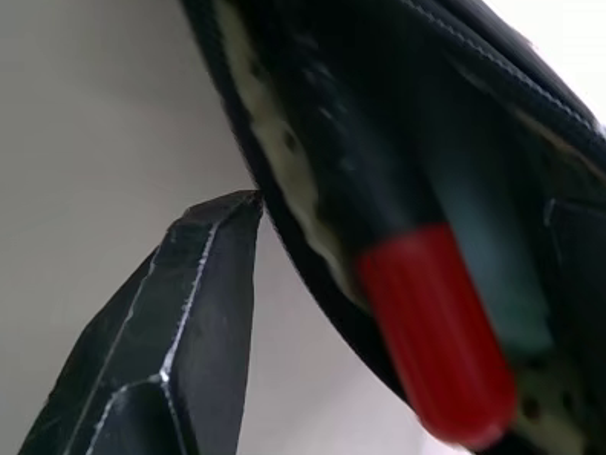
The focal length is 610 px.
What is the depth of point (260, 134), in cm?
10.2
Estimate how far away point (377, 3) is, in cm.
8.6
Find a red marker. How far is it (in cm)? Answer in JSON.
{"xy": [433, 328], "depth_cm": 8.8}
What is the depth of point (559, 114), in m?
0.085
